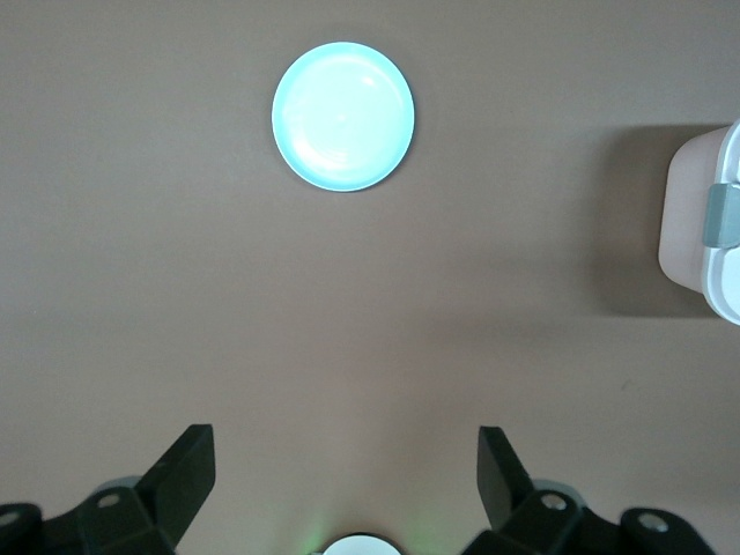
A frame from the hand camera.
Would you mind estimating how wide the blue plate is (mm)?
184
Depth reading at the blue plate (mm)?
589
